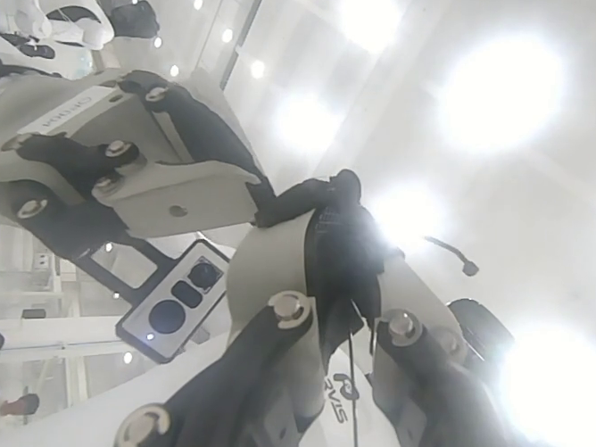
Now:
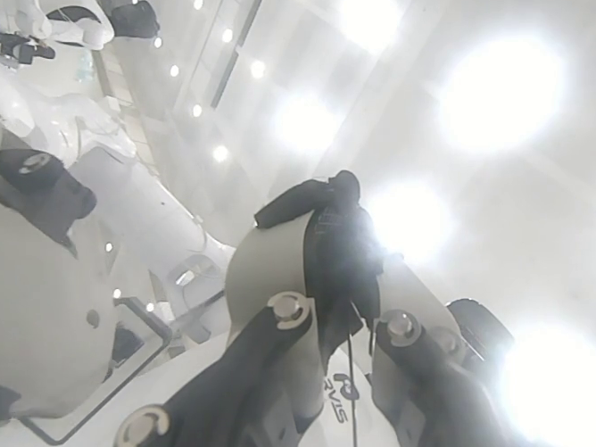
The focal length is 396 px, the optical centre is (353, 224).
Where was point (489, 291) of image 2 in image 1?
[489, 291]
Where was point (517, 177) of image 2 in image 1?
[517, 177]
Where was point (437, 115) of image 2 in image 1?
[437, 115]
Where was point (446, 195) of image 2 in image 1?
[446, 195]
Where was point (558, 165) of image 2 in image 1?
[559, 165]
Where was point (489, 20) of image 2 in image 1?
[489, 20]
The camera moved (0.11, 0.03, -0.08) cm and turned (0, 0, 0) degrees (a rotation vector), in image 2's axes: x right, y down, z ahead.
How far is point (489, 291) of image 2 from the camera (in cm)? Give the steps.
Same point in image 1: (489, 291)
Lens distortion: small
Without the rotation = (489, 291) rotated by (0, 0, 0) degrees = (489, 291)
Disparity in x = 489 - 489 = 0 px, too small to triangulate
Depth by eye ~ 403.6 cm
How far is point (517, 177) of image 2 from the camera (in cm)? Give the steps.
Same point in image 1: (517, 177)
Lens distortion: small
Without the rotation = (517, 177) rotated by (0, 0, 0) degrees = (517, 177)
Disparity in x = 517 - 517 = 0 px, too small to triangulate
Depth by eye ~ 380.2 cm
